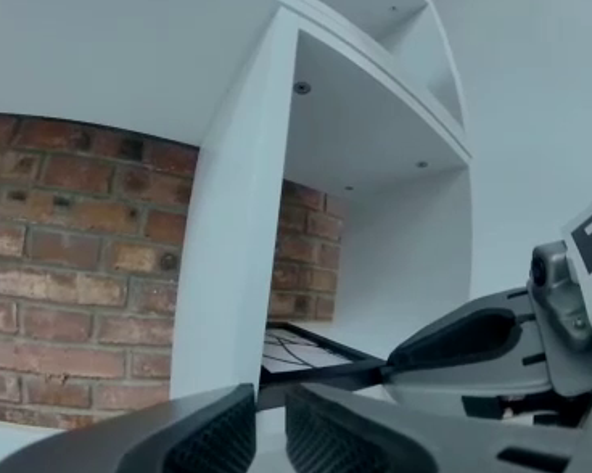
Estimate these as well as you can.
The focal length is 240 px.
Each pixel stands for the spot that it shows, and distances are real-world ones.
The distance of the spot at pixel (113, 415) from the spot at pixel (105, 292) is about 212 mm.
The distance from the camera to the spot at pixel (98, 340) is 278 mm.
From the camera's viewpoint, the closer of the spot at pixel (427, 147) and the spot at pixel (433, 369) is the spot at pixel (433, 369).
The z-distance from the camera to the spot at pixel (164, 309) is 343 mm.
Measured in 3D, the distance from the spot at pixel (98, 340) to the spot at pixel (427, 147) is 513 mm.
